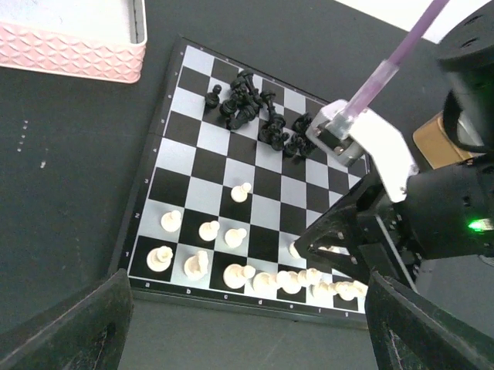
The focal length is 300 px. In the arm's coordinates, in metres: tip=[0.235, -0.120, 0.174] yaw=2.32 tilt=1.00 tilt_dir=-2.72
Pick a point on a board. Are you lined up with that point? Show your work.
Board: at (194, 159)
Going straight down, the gripper lands at: (153, 318)
Gap right in the image ~ 0.015 m
Gap up in the image ~ 0.138 m
Image right, in the arm's axes = (cos(yaw), sin(yaw)) = (cos(2.32), sin(2.32)) = (-0.681, 0.732)
Image up, in the arm's axes = (-sin(yaw), cos(yaw)) = (-0.732, -0.681)
Move = gap right * image right + gap up * image up = 0.015 * (-0.681, 0.732) + 0.138 * (-0.732, -0.681) = (-0.111, -0.083) m
Target = tip + move = (0.235, -0.120) + (-0.111, -0.083) = (0.124, -0.203) m
Distance to move = sqrt((-0.111)**2 + (-0.083)**2) = 0.139 m
Lined up (within 0.02 m)? 0.139 >= 0.02, so no
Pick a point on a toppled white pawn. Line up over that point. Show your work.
Toppled white pawn: at (172, 219)
Going straight down, the gripper lands at: (153, 318)
Gap right in the image ~ -0.002 m
Gap up in the image ~ 0.070 m
Image right, in the arm's axes = (cos(yaw), sin(yaw)) = (cos(2.32), sin(2.32)) = (-0.681, 0.732)
Image up, in the arm's axes = (-sin(yaw), cos(yaw)) = (-0.732, -0.681)
Move = gap right * image right + gap up * image up = -0.002 * (-0.681, 0.732) + 0.070 * (-0.732, -0.681) = (-0.050, -0.049) m
Target = tip + move = (0.235, -0.120) + (-0.050, -0.049) = (0.185, -0.169) m
Distance to move = sqrt((-0.050)**2 + (-0.049)**2) = 0.070 m
Lined up already (within 0.02 m)? 0.070 >= 0.02, so no
